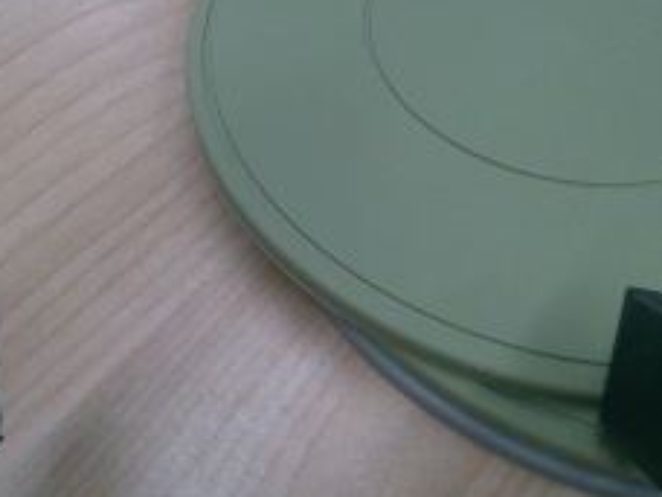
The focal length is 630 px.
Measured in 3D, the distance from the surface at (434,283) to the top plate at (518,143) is 33 millimeters.
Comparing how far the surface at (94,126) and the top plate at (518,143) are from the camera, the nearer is the top plate at (518,143).
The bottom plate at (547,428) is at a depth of 101 millimeters.
